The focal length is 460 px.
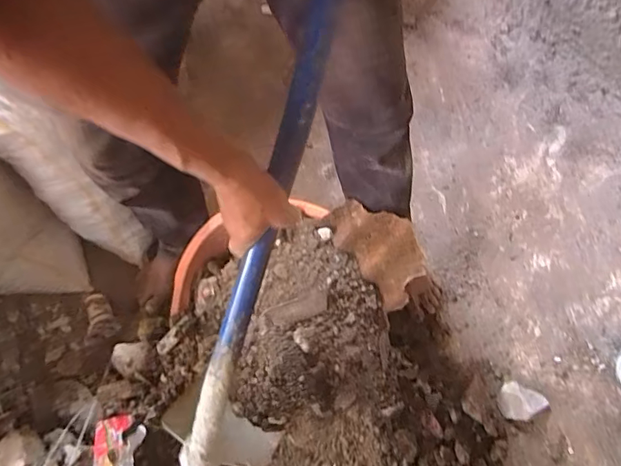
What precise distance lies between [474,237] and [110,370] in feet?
2.744

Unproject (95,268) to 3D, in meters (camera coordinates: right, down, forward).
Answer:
(-0.489, 0.082, 1.093)

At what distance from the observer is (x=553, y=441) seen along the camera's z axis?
2.592 ft

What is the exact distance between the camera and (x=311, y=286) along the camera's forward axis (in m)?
0.863

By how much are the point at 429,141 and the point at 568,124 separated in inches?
13.54

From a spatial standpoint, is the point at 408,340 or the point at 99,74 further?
the point at 408,340

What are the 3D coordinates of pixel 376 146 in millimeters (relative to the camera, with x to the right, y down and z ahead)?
(103, -134, 699)

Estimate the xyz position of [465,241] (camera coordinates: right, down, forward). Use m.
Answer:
(0.357, 0.020, 1.024)

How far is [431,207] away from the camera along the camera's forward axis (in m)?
1.074

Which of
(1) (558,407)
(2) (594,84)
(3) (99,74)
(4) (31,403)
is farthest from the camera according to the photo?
(2) (594,84)

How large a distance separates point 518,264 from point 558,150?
32.1 cm

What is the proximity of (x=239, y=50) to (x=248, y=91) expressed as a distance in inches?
5.71

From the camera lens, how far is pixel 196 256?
986 millimetres

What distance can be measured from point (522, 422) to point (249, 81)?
3.722ft

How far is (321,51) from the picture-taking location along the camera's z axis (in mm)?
476

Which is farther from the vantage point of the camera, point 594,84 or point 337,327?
point 594,84

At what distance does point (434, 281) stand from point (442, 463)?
14.31 inches

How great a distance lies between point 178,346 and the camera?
36.00 inches

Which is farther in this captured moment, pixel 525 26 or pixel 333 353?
pixel 525 26

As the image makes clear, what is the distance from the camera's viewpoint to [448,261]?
101.2 cm

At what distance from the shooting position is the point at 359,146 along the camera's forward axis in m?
0.726

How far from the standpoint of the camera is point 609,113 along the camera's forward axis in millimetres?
1049

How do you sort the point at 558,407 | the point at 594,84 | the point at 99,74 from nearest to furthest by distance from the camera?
the point at 99,74
the point at 558,407
the point at 594,84
